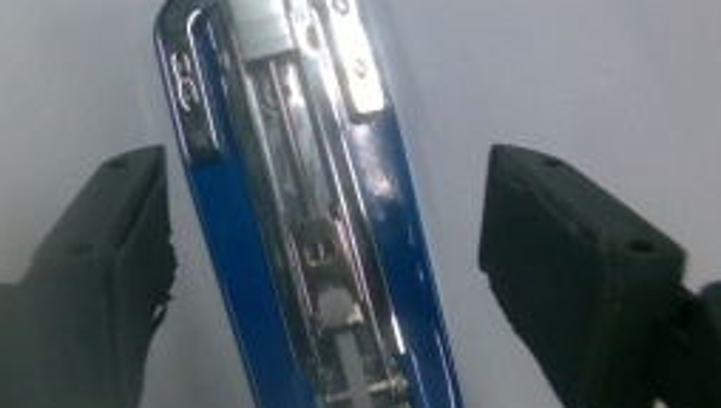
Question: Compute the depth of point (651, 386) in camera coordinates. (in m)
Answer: about 0.078 m

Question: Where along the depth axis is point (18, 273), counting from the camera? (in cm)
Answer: about 15.8 cm

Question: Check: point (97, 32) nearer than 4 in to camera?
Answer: no

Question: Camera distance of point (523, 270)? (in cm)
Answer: about 9.4 cm

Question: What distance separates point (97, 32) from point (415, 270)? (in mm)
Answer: about 109 mm

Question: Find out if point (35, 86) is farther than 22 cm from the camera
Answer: no

